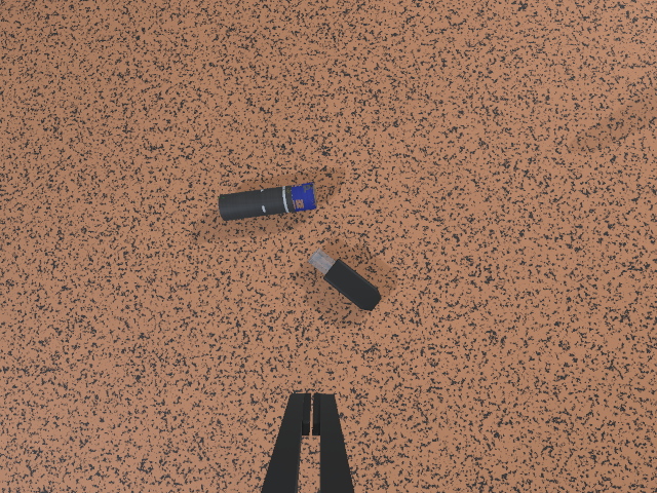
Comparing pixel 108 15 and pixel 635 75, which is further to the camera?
pixel 108 15

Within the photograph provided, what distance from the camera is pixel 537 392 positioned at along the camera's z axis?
8.71 inches

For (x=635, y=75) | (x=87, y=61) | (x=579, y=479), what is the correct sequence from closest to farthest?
1. (x=579, y=479)
2. (x=635, y=75)
3. (x=87, y=61)

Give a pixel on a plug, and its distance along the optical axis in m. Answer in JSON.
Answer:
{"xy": [346, 280], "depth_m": 0.225}

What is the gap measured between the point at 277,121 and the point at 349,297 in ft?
0.455

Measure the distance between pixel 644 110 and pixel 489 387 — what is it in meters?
0.218

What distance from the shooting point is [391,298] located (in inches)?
9.23

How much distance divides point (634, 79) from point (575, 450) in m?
0.252

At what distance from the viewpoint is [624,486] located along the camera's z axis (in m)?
0.211

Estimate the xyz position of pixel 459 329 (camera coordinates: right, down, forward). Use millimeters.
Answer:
(87, 55, 229)

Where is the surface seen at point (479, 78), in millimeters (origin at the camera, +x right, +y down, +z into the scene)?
(109, -121, 249)

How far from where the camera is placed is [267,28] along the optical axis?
0.266m

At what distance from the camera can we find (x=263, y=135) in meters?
0.255

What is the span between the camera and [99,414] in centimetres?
23.8

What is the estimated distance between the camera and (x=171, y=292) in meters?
0.245

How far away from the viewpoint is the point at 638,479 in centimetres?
21.1

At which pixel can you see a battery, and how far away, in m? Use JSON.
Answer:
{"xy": [267, 201], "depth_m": 0.230}

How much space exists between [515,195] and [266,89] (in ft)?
0.638

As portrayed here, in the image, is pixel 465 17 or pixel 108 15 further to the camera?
pixel 108 15
